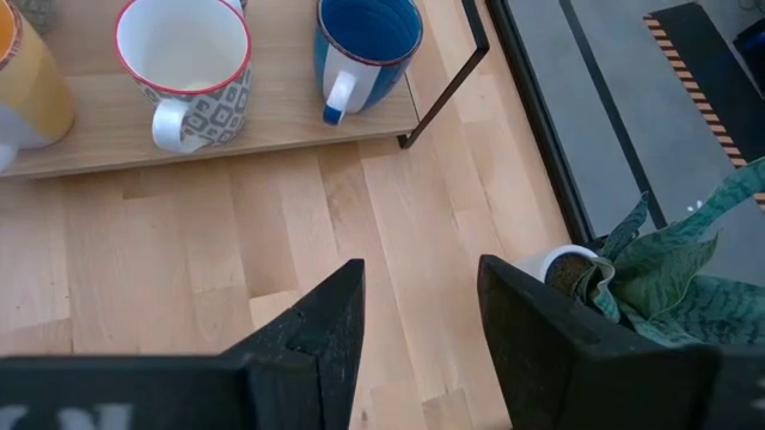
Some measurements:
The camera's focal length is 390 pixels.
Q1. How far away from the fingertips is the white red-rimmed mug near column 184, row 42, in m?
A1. about 0.262 m

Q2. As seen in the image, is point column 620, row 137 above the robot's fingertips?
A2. yes

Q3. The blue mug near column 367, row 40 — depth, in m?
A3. about 0.353 m

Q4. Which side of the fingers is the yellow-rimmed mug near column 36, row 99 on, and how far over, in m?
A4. 0.249 m left

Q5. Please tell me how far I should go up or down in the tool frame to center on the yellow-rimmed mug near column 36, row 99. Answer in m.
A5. 0.036 m up

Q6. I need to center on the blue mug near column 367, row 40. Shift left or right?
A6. left

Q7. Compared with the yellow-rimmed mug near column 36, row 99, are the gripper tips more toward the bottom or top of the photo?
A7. bottom

